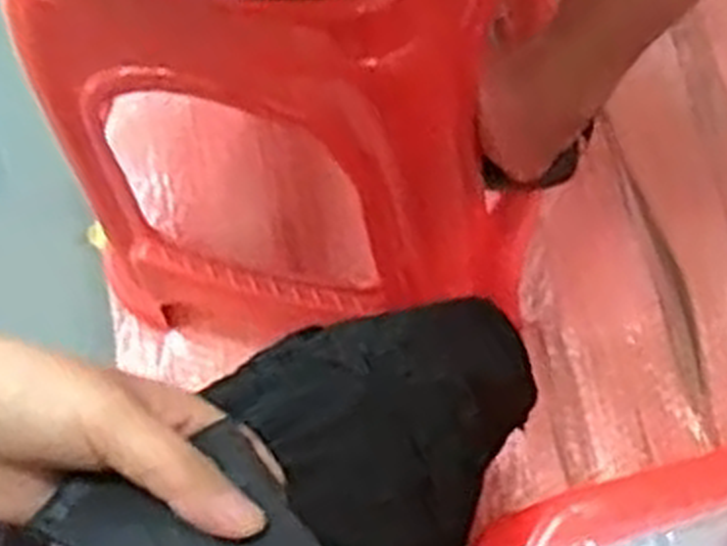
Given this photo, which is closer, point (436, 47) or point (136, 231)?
point (436, 47)

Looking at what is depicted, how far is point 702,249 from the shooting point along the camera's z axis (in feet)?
3.63

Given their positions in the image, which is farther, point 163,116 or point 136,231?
point 163,116

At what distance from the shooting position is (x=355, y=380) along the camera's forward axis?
0.57 metres

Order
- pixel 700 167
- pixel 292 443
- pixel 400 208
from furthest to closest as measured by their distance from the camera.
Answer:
1. pixel 700 167
2. pixel 400 208
3. pixel 292 443

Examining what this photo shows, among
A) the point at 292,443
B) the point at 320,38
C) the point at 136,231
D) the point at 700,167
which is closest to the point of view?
the point at 292,443

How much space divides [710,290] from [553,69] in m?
0.37

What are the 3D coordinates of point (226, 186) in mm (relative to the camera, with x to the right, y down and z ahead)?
(-135, -84, 1179)

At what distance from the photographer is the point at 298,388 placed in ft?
1.83

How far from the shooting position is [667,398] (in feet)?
3.40

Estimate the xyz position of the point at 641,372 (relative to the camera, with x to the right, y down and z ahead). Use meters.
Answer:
(0.257, 0.092, 1.047)

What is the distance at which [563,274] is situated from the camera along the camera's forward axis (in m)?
1.09

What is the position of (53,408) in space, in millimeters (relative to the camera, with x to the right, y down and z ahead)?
(-98, 44, 374)

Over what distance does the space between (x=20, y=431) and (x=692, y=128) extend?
91.9 cm

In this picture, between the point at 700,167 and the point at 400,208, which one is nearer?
the point at 400,208

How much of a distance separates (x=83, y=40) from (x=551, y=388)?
1.713 ft

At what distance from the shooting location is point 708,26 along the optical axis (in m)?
1.18

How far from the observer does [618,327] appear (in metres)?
1.07

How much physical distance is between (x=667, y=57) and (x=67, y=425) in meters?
0.94

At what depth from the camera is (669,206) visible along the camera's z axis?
1135 millimetres

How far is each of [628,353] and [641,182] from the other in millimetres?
192

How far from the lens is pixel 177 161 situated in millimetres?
1197

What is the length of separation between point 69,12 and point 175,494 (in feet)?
1.46
